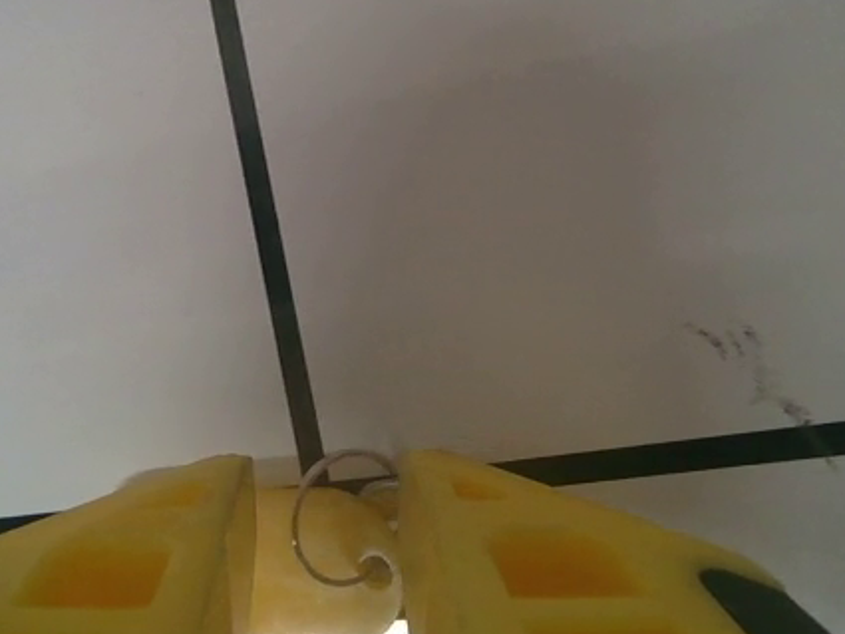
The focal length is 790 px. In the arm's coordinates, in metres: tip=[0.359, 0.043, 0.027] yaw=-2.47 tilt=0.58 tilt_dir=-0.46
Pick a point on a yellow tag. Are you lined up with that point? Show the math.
Yellow tag: at (319, 565)
Going straight down, the gripper lands at: (359, 455)
Gap right in the picture ~ -0.004 m
Gap up in the picture ~ -0.013 m
Picture right, in the arm's axes = (cos(yaw), sin(yaw)) = (cos(-2.47), sin(-2.47)) = (-0.783, -0.622)
Picture up, in the arm's axes = (-sin(yaw), cos(yaw)) = (0.622, -0.783)
Move = gap right * picture right + gap up * picture up = -0.004 * (-0.783, -0.622) + (-0.013) * (0.622, -0.783) = (-0.005, 0.013) m
Target = tip + move = (0.359, 0.043) + (-0.005, 0.013) = (0.354, 0.056) m
Length of the move = sqrt((-0.005)**2 + 0.013**2) = 0.014 m
Lined up (within 0.02 m)? 0.014 < 0.02, so yes
